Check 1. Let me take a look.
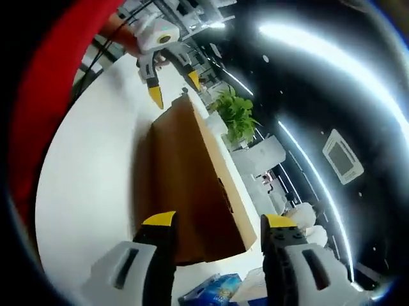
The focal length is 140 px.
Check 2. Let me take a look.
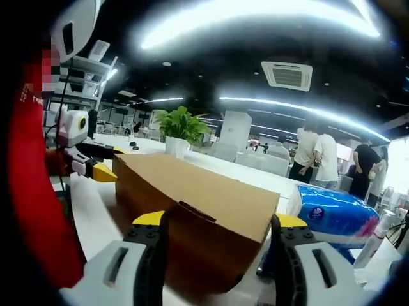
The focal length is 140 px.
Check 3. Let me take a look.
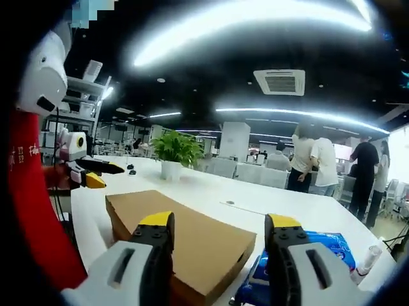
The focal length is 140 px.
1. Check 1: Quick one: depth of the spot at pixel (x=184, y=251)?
Roughly 0.11 m.
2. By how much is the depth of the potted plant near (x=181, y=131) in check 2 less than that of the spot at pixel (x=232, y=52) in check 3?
0.94 m.
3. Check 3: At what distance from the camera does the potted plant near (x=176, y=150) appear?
Roughly 0.80 m.
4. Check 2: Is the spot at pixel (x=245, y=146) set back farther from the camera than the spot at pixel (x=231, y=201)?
Yes.
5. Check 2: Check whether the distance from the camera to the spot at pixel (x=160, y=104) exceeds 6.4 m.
No.
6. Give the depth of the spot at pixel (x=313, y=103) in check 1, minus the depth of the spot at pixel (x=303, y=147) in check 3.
0.36 m.
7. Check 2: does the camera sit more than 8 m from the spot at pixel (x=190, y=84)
No.
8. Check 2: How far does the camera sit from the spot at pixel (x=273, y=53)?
Roughly 1.65 m.
